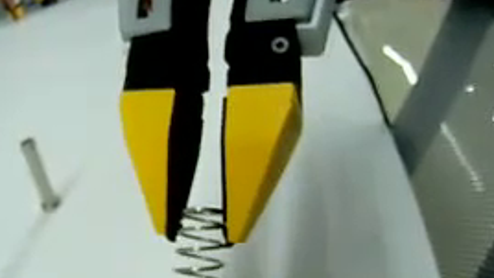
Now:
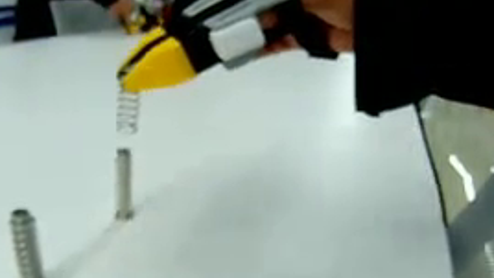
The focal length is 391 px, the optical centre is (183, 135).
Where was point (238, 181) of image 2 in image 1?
hidden
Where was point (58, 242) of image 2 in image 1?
out of view
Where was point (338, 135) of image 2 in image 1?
hidden
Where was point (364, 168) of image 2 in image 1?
hidden
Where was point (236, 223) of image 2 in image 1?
hidden
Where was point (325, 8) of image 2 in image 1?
moved
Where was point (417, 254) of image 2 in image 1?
[363, 164]
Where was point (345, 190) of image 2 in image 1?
hidden
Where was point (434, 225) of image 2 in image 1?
[375, 127]
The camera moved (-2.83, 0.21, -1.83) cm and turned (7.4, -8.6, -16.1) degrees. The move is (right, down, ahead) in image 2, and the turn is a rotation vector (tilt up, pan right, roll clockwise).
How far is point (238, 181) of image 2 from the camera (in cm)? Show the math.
Match in image 1: hidden, so can't triangulate
Estimated depth ~ 38.1 cm
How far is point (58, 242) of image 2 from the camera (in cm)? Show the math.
Match in image 1: out of view, so can't triangulate
Estimated depth ~ 27.3 cm
